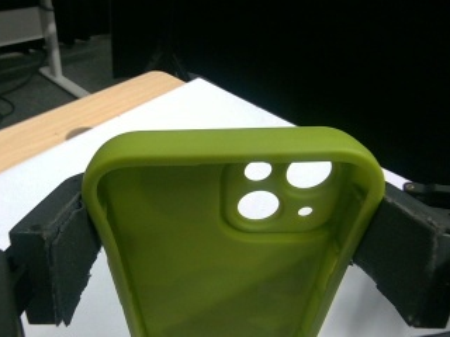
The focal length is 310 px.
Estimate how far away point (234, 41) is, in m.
1.28
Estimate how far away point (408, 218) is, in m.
0.07
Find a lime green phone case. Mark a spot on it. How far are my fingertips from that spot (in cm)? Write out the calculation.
Where the fingertips would meet: pixel (221, 189), depth: about 11.4 cm
Lime green phone case: pixel (225, 271), depth: about 9.9 cm
Ahead = object depth - fingertip depth = 9.9 - 11.4 = -1.5 cm
Right of the fingertips: about 0.0 cm
Down from the fingertips: about 2.6 cm
Distance = sqrt(ahead^2 + right^2 + down^2) = sqrt((-1.5)^2 + 0.0^2 + 2.6^2) = 3.0 cm
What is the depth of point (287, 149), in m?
0.07
